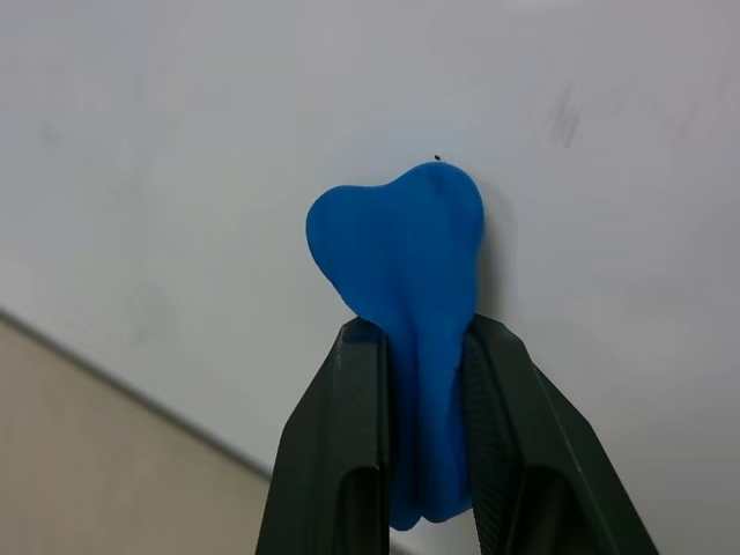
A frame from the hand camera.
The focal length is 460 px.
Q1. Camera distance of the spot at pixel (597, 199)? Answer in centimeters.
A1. 8.9

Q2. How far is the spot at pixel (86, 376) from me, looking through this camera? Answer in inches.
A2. 6.5

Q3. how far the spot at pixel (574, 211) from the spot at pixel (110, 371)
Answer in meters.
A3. 0.156

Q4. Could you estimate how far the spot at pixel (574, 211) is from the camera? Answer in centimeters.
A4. 9.1

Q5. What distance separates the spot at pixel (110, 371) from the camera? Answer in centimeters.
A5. 16.0

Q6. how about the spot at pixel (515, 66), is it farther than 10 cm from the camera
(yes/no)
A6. no

